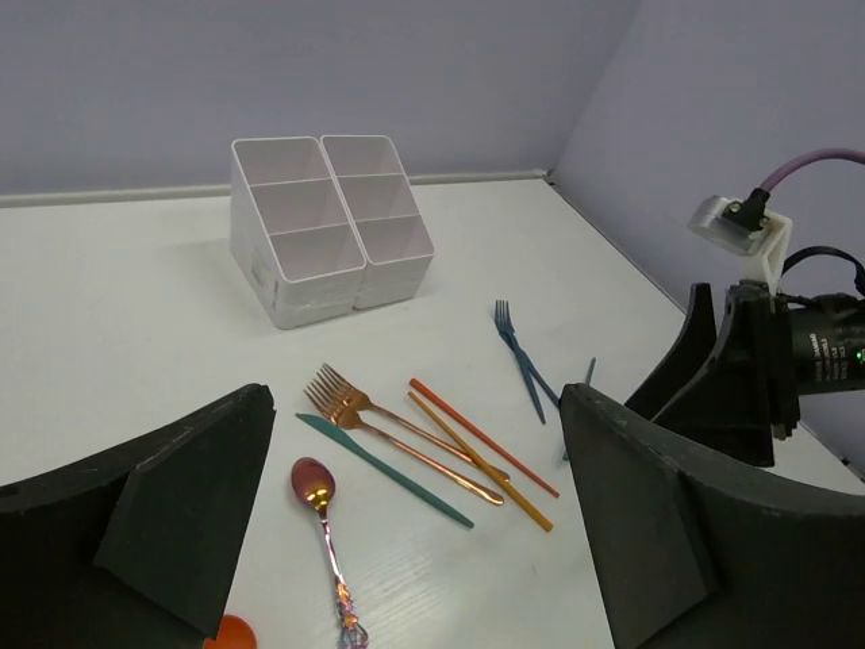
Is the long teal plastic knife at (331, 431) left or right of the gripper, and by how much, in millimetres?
left 90
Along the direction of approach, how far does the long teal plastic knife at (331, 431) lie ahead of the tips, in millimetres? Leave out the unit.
155
